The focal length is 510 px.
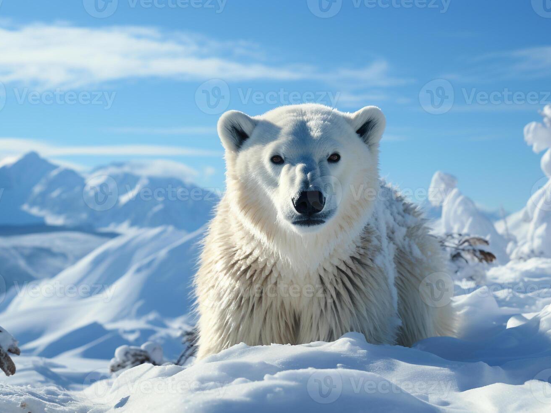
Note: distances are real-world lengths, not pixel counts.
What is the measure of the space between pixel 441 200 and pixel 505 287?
12693 mm

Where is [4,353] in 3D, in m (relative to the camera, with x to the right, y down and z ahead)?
(-1.20, 0.65, 2.30)

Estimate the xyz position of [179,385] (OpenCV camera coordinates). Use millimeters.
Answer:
(-447, 840, 2392)

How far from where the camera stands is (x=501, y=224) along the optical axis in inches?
1060

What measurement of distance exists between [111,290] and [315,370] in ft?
234

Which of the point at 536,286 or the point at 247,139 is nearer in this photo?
the point at 247,139

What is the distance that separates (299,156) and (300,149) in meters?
0.06

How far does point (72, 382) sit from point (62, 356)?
38461 mm

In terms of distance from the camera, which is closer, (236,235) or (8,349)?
(8,349)

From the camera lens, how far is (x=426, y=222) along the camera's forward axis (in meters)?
4.91

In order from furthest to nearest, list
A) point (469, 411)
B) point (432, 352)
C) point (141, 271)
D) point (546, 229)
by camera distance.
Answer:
point (141, 271) > point (546, 229) > point (432, 352) > point (469, 411)

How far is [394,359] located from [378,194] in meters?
1.53

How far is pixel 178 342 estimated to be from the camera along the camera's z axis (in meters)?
42.0

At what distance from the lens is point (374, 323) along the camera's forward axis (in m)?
3.81

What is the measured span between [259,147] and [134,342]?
1834 inches

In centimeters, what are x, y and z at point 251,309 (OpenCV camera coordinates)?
(-18, 78, 385)

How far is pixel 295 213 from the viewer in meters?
3.30

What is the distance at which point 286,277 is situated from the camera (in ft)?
12.5

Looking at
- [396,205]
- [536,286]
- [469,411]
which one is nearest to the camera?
[469,411]

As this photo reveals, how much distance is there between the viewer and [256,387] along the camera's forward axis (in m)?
2.16

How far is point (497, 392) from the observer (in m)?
2.33

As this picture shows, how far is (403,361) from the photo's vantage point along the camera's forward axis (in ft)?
9.48

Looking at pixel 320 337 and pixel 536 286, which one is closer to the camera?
pixel 320 337
